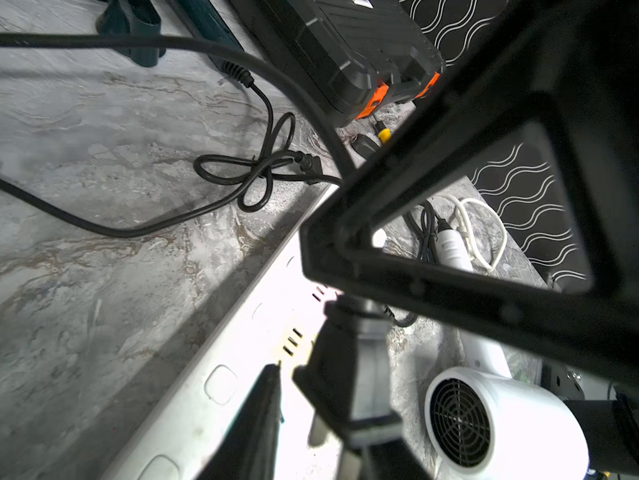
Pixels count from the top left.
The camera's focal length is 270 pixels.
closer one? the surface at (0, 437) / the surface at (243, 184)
surface at (0, 437)
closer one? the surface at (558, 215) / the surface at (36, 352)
surface at (36, 352)
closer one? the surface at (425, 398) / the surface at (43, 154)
surface at (43, 154)
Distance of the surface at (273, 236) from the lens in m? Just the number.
0.235
